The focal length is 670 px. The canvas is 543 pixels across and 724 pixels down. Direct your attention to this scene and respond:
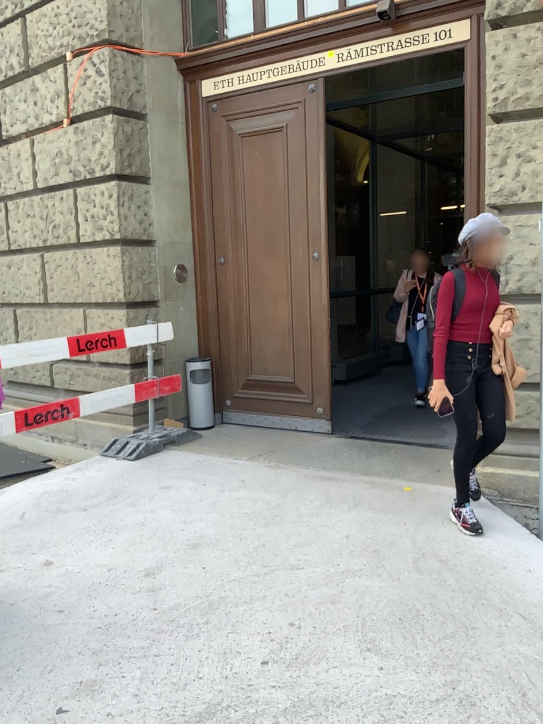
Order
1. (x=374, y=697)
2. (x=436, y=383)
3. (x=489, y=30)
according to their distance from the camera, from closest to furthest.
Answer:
(x=374, y=697) < (x=436, y=383) < (x=489, y=30)

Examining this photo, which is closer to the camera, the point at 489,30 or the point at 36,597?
the point at 36,597

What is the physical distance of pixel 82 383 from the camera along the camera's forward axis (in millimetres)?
5007

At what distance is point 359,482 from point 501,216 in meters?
1.84

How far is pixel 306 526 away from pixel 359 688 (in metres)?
1.39

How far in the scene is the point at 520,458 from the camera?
13.0 ft

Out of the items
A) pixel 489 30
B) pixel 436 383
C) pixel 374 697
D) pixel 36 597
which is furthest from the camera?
pixel 489 30

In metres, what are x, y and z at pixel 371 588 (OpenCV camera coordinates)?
(0.45, 1.01, 2.94)

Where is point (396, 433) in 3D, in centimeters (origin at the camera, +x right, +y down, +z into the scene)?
(93, 53, 495)

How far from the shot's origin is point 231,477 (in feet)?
14.7

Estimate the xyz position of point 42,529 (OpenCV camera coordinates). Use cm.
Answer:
(-129, 95, 376)

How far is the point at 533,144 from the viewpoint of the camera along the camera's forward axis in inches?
145

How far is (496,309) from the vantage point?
346 cm

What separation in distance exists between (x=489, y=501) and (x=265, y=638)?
1.79 metres

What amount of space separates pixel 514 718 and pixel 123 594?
171cm

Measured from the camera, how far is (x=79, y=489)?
14.3ft

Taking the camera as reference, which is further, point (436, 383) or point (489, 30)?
point (489, 30)

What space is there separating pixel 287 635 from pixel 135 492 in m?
1.91

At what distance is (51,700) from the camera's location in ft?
7.54

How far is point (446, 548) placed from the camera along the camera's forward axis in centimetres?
329

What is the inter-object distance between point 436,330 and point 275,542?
1385 millimetres

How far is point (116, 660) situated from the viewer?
251 cm
